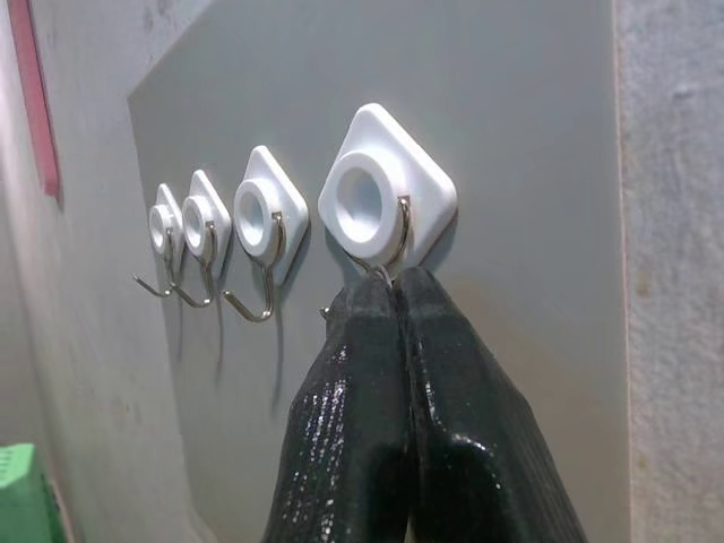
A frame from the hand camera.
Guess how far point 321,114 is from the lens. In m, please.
0.140 metres
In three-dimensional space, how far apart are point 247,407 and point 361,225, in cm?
13.2 centimetres
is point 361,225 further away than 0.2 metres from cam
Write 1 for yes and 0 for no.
0
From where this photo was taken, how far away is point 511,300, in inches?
3.9 inches
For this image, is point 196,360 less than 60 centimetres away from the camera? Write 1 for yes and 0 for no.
1
